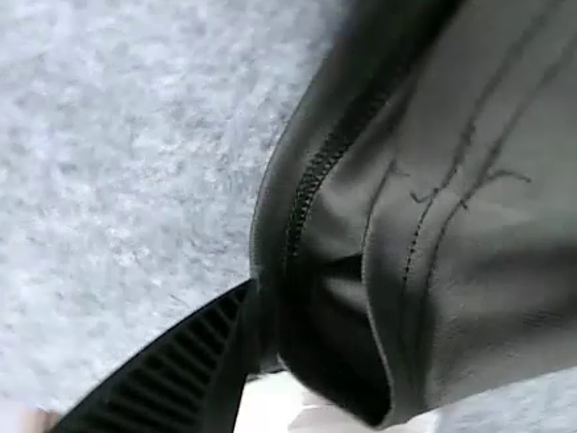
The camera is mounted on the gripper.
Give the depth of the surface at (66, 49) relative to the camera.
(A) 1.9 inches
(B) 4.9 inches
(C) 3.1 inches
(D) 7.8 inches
B
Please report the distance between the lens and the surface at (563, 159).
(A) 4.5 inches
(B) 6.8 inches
A
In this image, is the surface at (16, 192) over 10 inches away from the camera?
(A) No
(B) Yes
A
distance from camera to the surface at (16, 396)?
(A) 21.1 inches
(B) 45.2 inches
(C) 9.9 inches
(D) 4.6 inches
C
